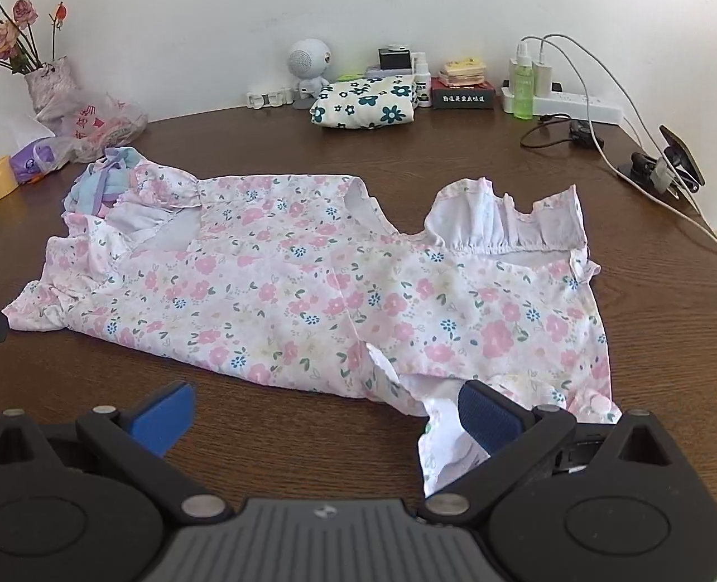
what depth is the point at (88, 225) at
No need to be exact. Answer: 34 centimeters
The point at (97, 179) and the point at (165, 53): which of them is farther from the lens? Answer: the point at (165, 53)
For this photo, is the point at (598, 224) or the point at (393, 421) closer to the camera? Answer: the point at (393, 421)
